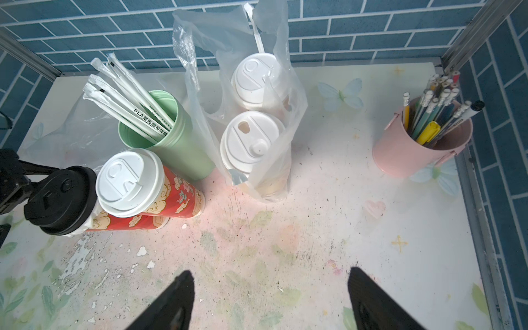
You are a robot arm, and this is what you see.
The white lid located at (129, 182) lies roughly 23 centimeters from the fingertips.
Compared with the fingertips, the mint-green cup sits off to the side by 16 centimeters left.
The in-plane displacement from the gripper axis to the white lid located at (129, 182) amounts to 18 centimeters left and 3 centimeters down.
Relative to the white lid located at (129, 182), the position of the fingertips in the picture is lower.
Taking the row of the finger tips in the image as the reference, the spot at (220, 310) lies below it.
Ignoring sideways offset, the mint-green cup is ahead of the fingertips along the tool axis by 25 centimeters.
